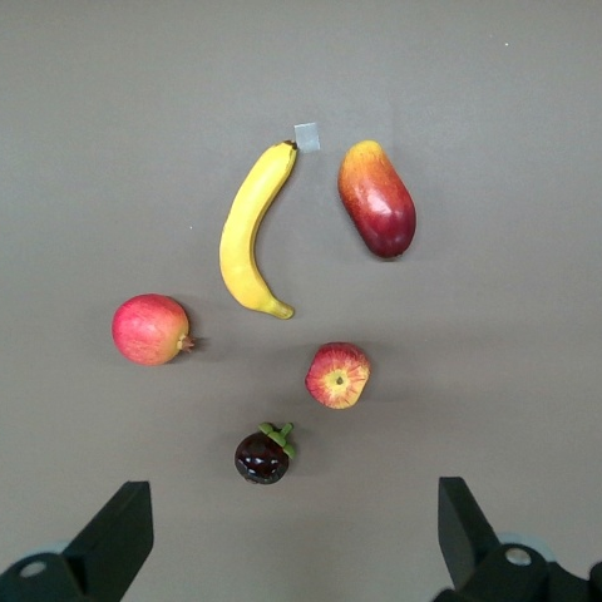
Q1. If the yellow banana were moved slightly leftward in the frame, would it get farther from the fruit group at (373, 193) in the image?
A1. yes

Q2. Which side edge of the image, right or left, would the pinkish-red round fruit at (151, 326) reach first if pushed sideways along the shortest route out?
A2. left

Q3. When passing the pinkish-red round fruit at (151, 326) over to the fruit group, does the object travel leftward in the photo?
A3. no

